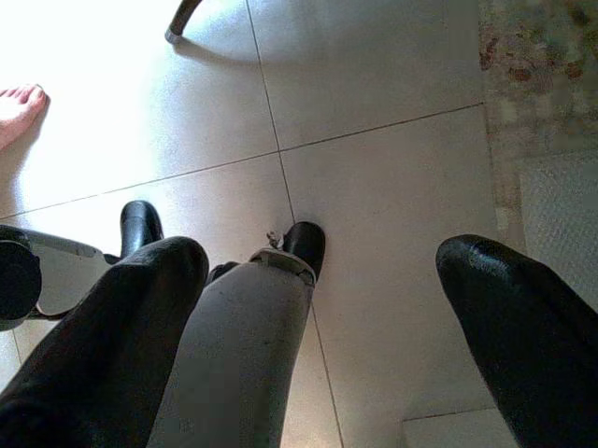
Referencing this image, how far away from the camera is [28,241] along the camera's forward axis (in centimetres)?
34.0

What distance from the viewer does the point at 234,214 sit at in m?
0.63

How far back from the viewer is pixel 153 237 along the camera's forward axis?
63.0 cm

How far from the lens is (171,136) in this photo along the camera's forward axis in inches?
24.83

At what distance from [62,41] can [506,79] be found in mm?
727

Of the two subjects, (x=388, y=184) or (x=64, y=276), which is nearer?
(x=64, y=276)

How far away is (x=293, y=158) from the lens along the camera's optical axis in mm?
614

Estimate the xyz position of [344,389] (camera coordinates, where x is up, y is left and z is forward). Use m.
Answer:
(-0.291, -0.082, 0.640)

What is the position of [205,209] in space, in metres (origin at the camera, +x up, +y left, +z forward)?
(0.016, 0.152, 0.633)

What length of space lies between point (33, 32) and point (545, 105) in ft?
2.76

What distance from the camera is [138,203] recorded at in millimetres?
639

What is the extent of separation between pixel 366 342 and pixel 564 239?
0.35m

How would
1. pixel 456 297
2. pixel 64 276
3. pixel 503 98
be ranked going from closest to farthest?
pixel 456 297 < pixel 64 276 < pixel 503 98

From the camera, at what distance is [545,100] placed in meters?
0.58

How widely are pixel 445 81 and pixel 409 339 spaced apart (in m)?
0.42

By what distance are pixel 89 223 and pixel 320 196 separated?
0.40 meters

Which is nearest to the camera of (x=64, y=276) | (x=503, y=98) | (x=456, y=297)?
(x=456, y=297)

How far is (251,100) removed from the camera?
0.61m

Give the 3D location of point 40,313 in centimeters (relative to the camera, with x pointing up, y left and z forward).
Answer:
(-8.7, 23.5, 34.7)

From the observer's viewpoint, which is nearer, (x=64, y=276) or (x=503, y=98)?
(x=64, y=276)

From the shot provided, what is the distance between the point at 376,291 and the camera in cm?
61.9

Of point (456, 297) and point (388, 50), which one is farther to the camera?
point (388, 50)

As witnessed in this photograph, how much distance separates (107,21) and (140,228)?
1.136 ft
